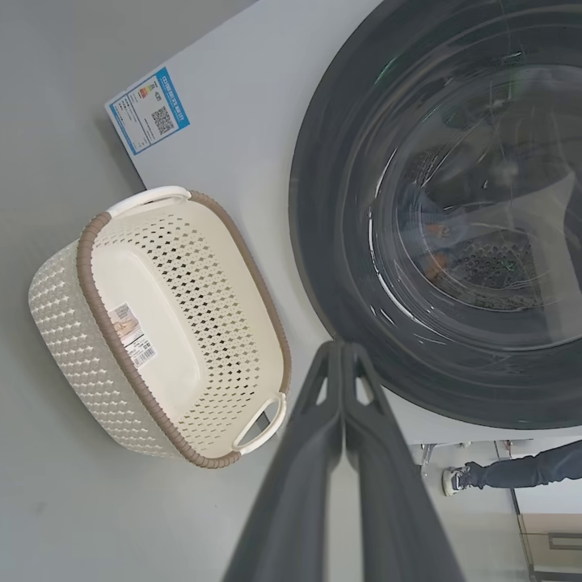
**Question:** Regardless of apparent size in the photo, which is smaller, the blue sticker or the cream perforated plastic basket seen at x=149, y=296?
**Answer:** blue sticker

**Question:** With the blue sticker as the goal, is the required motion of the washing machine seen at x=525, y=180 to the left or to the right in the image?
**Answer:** left

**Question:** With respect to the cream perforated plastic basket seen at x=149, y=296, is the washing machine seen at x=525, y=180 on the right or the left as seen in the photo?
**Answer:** right

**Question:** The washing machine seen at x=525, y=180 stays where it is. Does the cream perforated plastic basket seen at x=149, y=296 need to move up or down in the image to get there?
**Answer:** up

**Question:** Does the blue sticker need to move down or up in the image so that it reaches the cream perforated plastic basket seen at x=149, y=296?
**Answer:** down

